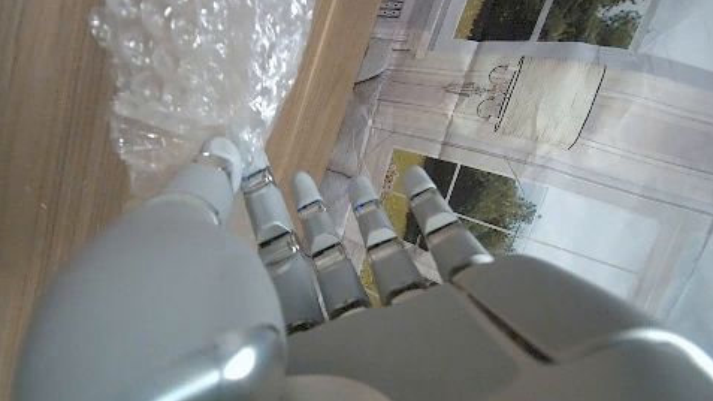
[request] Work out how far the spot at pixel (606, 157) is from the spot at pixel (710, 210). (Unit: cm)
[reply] Roughly 14.3 cm.
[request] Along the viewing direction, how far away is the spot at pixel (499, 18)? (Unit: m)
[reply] It's 0.601 m away.
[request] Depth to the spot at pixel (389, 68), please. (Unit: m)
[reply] Around 0.682 m.
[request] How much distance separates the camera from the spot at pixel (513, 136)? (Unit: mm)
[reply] Approximately 555 mm.
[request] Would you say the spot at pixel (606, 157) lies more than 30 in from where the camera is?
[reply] Nope
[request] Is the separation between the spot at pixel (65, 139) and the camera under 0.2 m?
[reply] Nope
